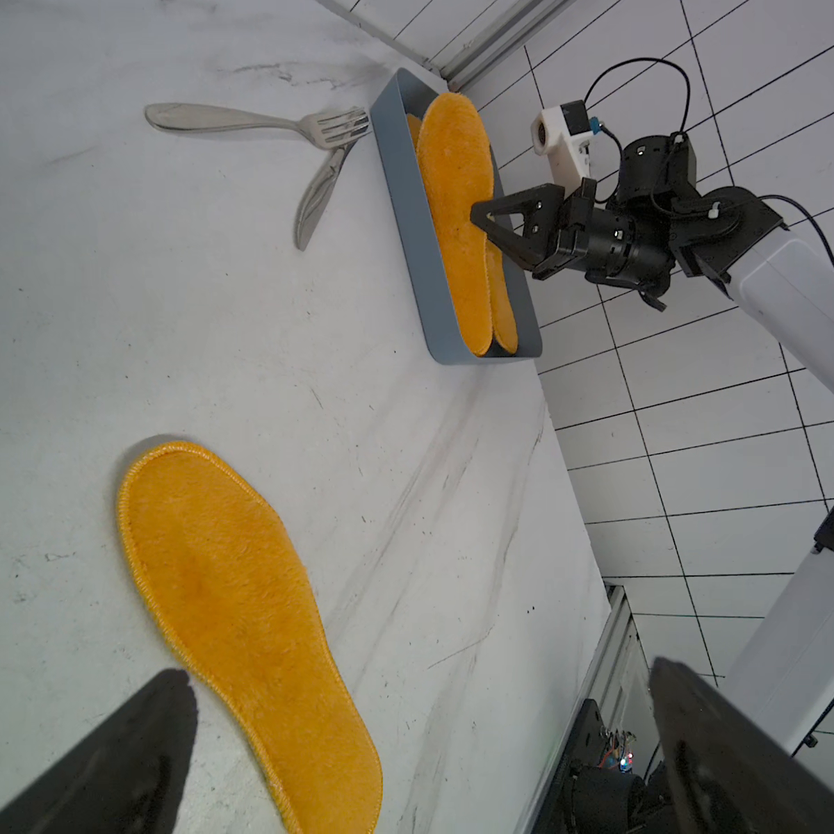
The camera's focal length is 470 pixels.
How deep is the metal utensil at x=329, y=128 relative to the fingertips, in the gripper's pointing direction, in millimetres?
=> 394 millimetres
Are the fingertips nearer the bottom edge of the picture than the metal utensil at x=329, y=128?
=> yes
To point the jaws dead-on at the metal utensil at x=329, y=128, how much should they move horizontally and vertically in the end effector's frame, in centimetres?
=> left: 7 centimetres, up: 11 centimetres
